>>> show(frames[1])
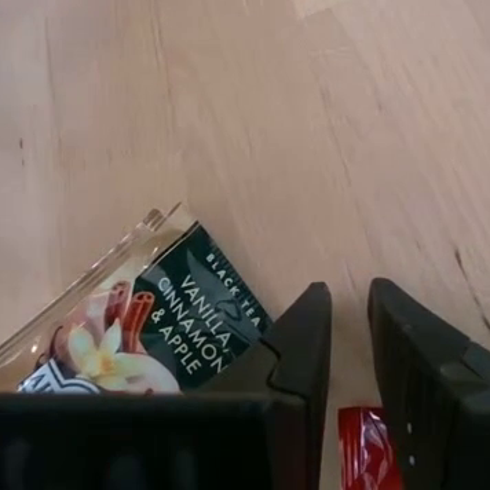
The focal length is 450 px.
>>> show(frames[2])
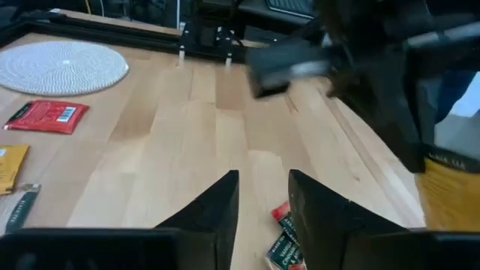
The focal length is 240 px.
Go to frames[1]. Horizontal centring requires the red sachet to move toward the left.
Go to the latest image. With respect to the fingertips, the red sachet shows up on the left side of the frame.
